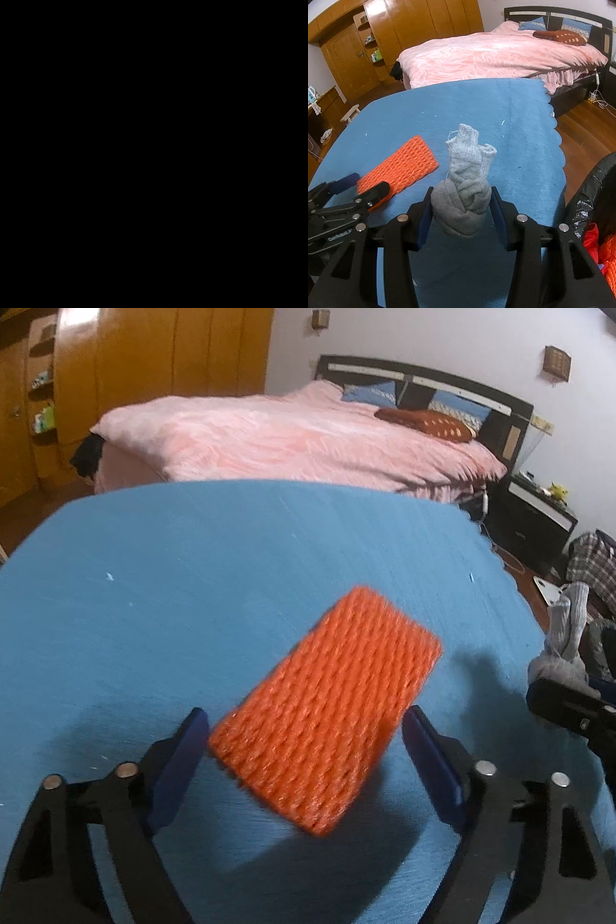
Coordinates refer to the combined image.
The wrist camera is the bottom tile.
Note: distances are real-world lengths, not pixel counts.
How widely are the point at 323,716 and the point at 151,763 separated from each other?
0.251 feet

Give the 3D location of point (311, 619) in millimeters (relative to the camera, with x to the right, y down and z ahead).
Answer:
(2, 2, 179)

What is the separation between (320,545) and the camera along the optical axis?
24.2 cm

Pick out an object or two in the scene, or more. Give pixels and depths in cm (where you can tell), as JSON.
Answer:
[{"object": "pink bed", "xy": [306, 436], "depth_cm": 53.3}, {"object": "orange foam net", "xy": [330, 711]}, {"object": "blue-covered table", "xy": [163, 593], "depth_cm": 18.0}, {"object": "nightstand", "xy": [533, 522], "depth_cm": 127.9}]

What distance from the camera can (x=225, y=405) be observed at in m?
1.037

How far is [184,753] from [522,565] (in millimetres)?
1948

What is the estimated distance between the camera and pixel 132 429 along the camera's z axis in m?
0.561

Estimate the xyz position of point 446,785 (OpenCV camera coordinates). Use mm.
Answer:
(40, 49, 67)

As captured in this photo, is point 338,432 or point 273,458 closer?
point 273,458

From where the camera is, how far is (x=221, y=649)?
15.4 centimetres

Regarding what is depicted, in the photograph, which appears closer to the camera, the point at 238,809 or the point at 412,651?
the point at 238,809

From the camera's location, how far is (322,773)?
0.347 feet

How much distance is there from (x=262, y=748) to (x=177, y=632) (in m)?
0.088

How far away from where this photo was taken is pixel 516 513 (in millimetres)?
1346

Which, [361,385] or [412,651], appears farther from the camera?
[361,385]

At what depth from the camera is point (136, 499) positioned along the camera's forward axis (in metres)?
0.287

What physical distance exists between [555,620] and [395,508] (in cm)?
25.7

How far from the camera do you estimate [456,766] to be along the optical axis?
0.225 feet
